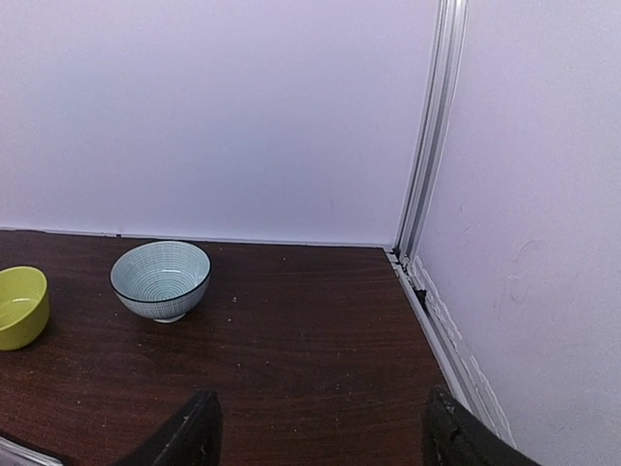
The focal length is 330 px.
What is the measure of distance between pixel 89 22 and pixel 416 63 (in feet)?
1.60

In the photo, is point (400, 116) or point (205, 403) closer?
point (205, 403)

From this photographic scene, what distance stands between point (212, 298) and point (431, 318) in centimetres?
30.2

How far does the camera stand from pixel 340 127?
18.00 inches

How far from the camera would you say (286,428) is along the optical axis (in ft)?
0.78

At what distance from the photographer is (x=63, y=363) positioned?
0.25m

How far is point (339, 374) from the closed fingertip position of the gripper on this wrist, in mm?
223

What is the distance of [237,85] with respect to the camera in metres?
0.41

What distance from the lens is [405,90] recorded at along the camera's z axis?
0.44 m

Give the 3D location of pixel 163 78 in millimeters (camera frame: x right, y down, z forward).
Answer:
(-213, -214, 395)

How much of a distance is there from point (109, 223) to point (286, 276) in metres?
0.32

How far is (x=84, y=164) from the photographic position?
1.415 feet

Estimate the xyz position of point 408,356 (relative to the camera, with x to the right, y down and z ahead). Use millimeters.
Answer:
(99, 133, 322)

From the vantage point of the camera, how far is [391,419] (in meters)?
0.25

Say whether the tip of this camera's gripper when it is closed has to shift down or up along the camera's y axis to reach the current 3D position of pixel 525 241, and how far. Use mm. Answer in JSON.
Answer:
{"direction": "up", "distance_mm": 44}

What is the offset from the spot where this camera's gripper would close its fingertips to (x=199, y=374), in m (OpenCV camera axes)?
(-0.111, 0.080, 0.184)

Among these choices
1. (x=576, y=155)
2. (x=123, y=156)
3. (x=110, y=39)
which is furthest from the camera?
(x=123, y=156)

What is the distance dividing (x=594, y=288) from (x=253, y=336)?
0.32 meters

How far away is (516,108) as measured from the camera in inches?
11.30

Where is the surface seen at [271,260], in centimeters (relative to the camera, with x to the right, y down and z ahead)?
(-6.2, 4.2, 45.9)

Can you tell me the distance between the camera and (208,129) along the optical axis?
437mm

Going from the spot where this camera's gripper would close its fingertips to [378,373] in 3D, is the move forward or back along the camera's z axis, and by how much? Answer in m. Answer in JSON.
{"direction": "forward", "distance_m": 0.210}

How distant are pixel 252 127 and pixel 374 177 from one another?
19.7cm

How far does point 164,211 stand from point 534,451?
57.7 centimetres

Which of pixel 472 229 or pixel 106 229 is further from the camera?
pixel 106 229

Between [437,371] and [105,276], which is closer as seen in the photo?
[437,371]

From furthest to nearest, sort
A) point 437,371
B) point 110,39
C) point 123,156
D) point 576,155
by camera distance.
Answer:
point 123,156 → point 110,39 → point 437,371 → point 576,155
